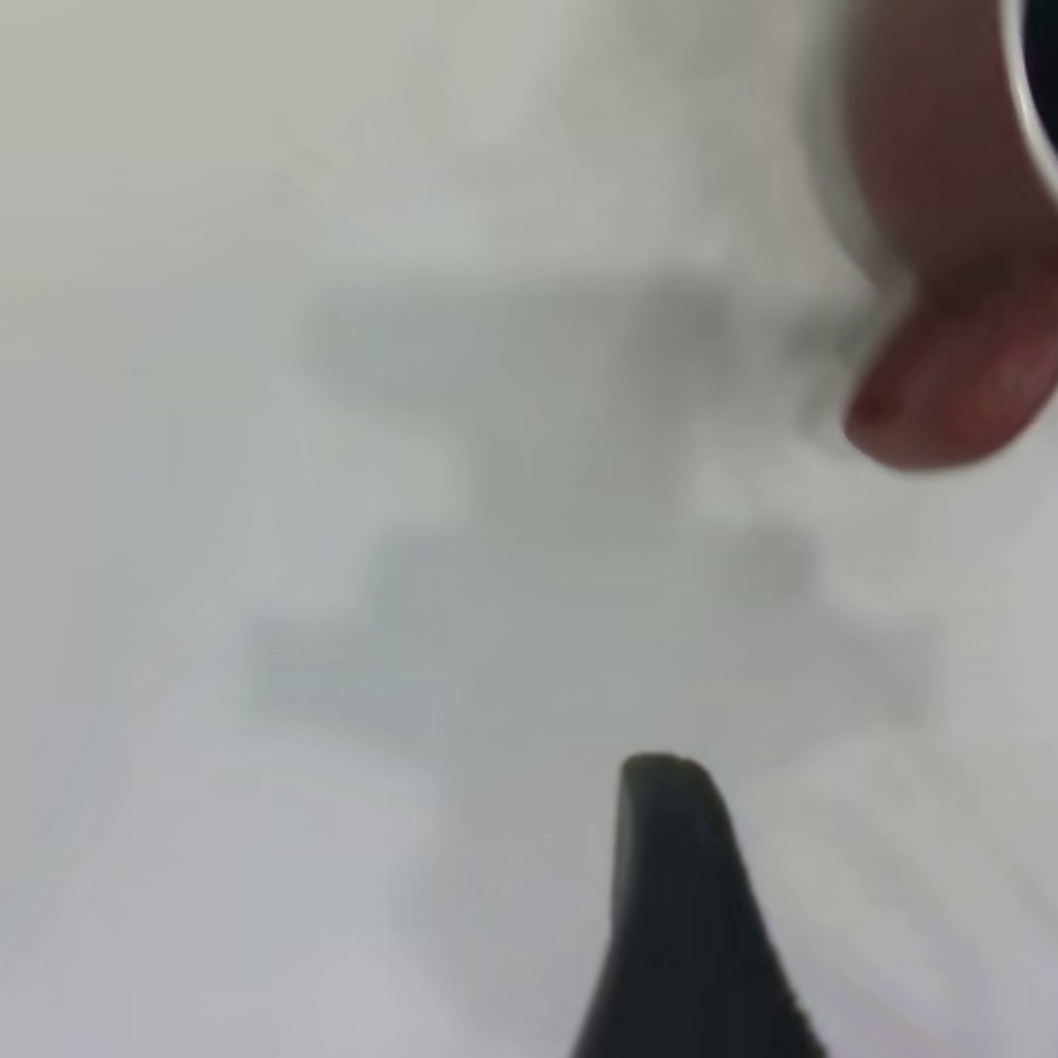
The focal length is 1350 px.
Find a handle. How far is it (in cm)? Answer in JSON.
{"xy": [981, 351], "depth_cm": 23.1}
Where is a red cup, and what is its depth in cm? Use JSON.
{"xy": [1008, 243], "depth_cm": 22.2}
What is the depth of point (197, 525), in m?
0.326
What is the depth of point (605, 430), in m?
0.313
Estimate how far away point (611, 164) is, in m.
0.301
